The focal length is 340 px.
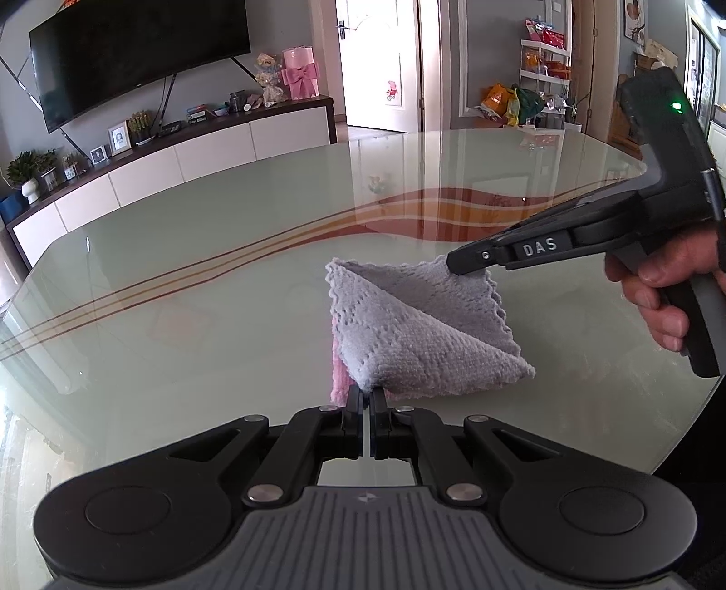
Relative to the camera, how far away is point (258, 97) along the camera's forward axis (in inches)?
56.38

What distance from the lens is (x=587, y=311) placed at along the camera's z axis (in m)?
0.239

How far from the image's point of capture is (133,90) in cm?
111.2

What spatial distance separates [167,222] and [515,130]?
762mm

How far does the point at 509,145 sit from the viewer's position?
0.572 m

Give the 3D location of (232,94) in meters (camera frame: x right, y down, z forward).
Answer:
(-0.697, -1.143, 1.391)

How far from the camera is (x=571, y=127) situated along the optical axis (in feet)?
6.481

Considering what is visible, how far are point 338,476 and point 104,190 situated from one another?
174.4cm

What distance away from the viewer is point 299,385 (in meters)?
0.211

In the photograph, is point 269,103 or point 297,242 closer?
point 297,242

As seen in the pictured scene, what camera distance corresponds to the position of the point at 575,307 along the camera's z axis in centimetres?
24.2

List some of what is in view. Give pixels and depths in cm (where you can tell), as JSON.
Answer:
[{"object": "small lilac-grey towel", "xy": [409, 327], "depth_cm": 15.8}, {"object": "white TV cabinet", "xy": [182, 159], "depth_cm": 128.5}, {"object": "doorway", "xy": [377, 68], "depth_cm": 206.3}, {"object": "glass table", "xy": [204, 282]}]

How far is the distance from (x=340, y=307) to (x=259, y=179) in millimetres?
411

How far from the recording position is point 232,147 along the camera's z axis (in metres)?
1.351

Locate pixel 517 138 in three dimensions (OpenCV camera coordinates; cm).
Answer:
(32.5, -38.2, 61.4)

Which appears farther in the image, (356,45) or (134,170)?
(356,45)

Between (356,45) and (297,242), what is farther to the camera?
(356,45)

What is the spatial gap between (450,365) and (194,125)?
1793mm
